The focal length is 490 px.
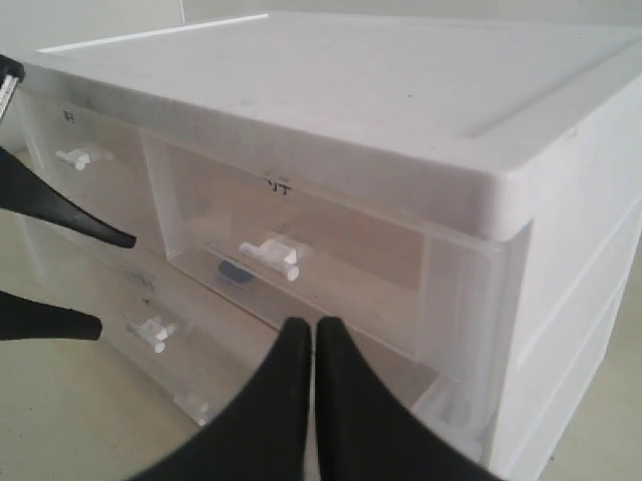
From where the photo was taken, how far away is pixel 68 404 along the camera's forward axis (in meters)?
0.337

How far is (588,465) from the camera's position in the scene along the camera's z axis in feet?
0.996

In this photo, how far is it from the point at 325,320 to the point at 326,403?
0.033 meters

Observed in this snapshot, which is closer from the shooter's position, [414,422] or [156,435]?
[414,422]

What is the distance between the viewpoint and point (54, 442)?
0.310 metres

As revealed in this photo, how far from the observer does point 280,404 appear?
0.078m

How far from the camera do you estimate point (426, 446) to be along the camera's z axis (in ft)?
0.220

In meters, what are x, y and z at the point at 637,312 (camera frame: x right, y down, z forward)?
(0.283, 0.081, 0.445)

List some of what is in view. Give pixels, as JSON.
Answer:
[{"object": "top drawer", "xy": [342, 250]}]

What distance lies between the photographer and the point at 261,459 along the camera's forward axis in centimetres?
6.3

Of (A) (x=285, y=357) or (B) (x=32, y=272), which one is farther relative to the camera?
(B) (x=32, y=272)

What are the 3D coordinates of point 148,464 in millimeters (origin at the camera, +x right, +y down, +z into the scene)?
(-101, 145, 297)

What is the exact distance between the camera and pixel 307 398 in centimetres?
9.0

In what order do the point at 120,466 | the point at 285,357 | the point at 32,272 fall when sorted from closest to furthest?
the point at 285,357 < the point at 120,466 < the point at 32,272

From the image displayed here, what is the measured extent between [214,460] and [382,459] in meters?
0.021

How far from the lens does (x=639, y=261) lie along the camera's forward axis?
1.722 ft

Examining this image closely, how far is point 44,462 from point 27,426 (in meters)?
0.035

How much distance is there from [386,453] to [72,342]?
39.2 cm
